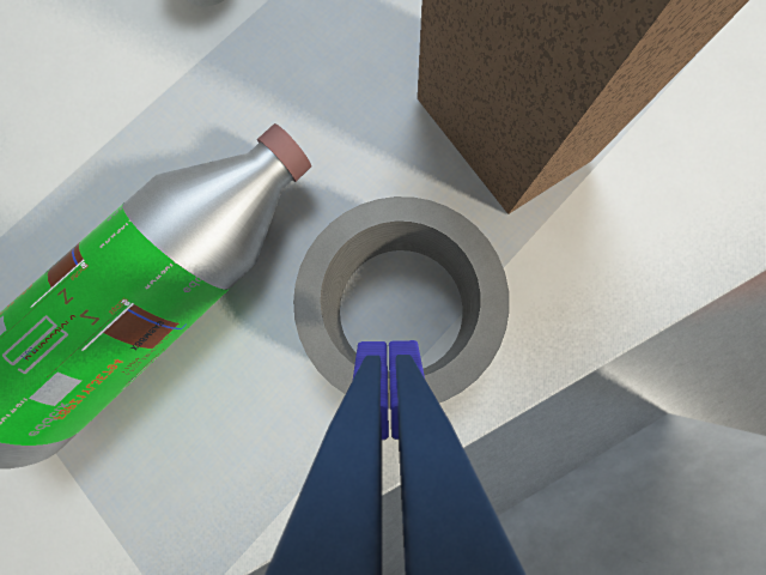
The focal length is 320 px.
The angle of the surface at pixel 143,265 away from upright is 63 degrees.
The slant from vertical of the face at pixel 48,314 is 83 degrees.
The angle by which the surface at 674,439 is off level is 90 degrees.
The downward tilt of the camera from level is 78 degrees.
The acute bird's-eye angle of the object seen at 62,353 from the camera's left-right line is 45 degrees.
